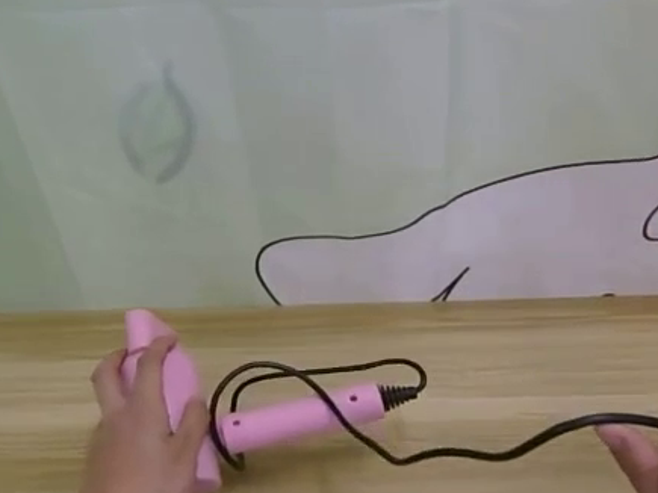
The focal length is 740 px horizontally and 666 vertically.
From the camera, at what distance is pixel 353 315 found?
733 millimetres

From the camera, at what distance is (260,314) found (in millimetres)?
742

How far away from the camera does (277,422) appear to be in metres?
0.541

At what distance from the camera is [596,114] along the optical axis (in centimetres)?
60.7

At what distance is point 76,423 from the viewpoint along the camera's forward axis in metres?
0.644

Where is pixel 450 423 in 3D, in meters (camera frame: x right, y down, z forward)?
(0.103, 0.168, 0.636)

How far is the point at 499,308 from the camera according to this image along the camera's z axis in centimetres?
72.8

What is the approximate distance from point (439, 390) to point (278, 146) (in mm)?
273

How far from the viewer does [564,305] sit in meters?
0.731

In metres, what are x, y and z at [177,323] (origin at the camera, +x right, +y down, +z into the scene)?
(-0.154, 0.086, 0.740)

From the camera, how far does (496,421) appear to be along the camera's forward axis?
63.3cm

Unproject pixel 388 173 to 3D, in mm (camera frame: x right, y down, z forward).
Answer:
(51, -69, 644)

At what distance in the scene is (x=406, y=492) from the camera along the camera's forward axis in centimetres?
56.9
